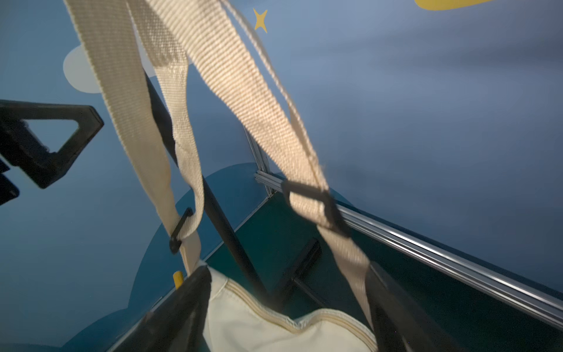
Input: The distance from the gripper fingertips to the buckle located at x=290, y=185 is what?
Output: Distance is 0.046 meters.
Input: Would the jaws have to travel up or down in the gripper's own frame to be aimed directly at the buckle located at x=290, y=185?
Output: Move up.
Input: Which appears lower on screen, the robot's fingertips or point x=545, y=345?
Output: In the picture, point x=545, y=345 appears lower than the robot's fingertips.
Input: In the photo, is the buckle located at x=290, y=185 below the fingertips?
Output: No.
